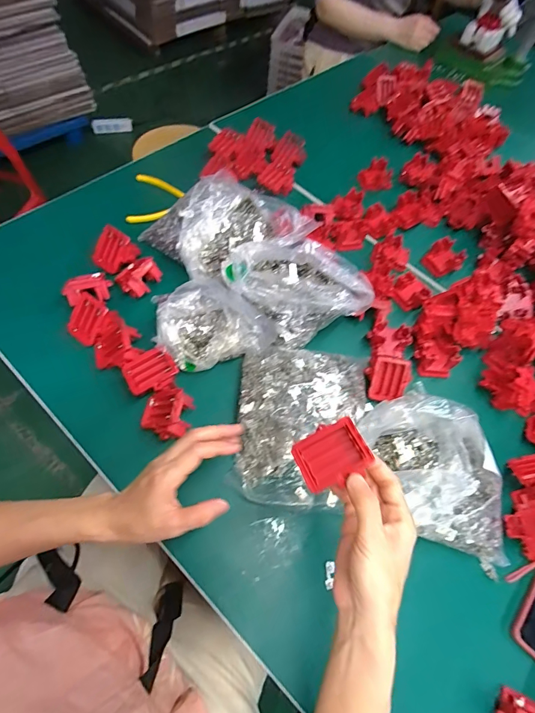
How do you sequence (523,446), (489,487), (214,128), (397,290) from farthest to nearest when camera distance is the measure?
1. (214,128)
2. (397,290)
3. (523,446)
4. (489,487)

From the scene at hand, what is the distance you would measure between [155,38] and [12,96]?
1139 mm

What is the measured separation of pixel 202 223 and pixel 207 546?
46.4cm

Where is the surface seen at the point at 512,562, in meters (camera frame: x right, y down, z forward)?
(0.304, 0.256, 0.455)

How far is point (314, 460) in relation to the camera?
0.349 meters

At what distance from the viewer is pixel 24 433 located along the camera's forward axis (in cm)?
115.4

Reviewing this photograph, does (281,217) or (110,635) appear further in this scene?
(281,217)

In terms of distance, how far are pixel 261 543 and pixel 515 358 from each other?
0.472 metres

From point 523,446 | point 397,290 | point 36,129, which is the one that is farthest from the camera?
point 36,129

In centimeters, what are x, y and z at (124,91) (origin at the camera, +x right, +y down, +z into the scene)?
(-87.5, -162.1, 223.6)

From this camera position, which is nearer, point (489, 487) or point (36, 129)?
point (489, 487)

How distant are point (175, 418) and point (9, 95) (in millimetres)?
1820

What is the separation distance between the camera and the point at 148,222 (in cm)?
66.0

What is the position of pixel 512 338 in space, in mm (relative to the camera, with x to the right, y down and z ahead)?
(361, -27, 540)

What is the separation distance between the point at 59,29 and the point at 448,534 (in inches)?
83.36

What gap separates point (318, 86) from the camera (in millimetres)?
918

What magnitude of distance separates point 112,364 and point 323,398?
293 mm

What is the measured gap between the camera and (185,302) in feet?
1.755

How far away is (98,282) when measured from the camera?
0.544 m

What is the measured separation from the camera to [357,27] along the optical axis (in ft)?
3.593

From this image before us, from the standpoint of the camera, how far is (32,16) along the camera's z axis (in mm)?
1394

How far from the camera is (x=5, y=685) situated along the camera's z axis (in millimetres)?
226

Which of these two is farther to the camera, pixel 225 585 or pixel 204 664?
pixel 204 664
